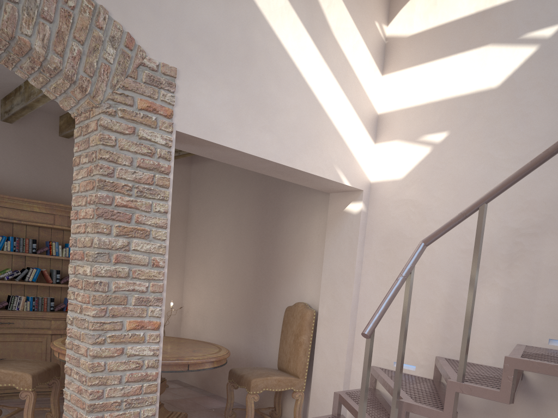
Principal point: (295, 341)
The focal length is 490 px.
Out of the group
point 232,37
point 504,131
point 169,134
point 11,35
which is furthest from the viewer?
point 504,131

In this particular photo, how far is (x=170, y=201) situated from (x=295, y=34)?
158 centimetres

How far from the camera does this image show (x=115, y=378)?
288 cm

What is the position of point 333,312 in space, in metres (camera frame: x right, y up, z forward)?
(0.34, 0.25, 4.44)

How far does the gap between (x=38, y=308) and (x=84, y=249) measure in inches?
105

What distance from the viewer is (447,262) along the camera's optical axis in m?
3.73

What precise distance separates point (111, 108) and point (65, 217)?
2.70 metres

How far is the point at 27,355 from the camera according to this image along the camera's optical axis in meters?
4.99

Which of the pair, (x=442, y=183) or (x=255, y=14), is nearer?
(x=255, y=14)

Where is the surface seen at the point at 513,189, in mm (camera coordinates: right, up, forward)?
(1486, 1036, 3370)

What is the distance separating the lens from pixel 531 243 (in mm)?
3289

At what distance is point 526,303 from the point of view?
10.9 feet

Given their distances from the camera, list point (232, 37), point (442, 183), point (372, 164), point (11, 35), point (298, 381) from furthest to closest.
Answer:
point (298, 381) > point (372, 164) > point (442, 183) > point (232, 37) > point (11, 35)

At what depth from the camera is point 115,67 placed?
2637mm

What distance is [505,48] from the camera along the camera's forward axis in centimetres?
339

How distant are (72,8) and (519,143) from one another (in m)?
2.79

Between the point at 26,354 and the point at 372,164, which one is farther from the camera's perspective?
the point at 26,354

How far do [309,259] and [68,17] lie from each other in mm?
2763

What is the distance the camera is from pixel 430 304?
3840mm

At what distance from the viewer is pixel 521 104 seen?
3.33 m

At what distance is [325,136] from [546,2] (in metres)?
1.64

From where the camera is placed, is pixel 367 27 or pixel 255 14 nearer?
pixel 255 14

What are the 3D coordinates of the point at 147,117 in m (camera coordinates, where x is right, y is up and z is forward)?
(-0.84, 1.27, 2.79)
